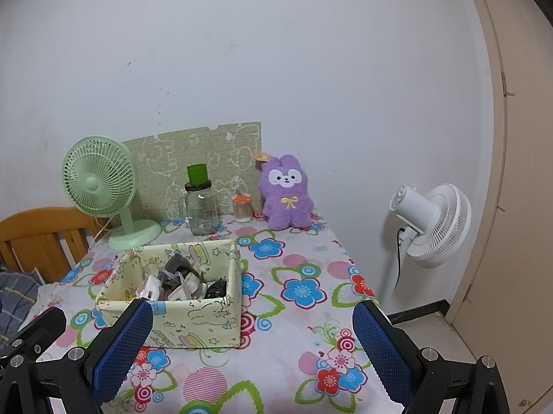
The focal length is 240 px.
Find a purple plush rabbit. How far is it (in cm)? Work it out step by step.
Position in the image: (288, 207)
Endpoints: (263, 196), (307, 189)
Size in the image = sqrt((307 - 263)^2 + (196 - 189)^2) = 45 px
True size: about 12.2 cm
Depth = focal length * true size / size in the image = 240 * 12.2 / 45 = 65.1 cm
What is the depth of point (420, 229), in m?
0.632
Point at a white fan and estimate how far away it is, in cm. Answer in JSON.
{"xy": [437, 217], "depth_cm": 58.9}
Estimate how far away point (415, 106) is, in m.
0.627
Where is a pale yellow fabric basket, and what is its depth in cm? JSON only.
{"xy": [206, 323], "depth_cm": 28.8}
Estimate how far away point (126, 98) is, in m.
0.600
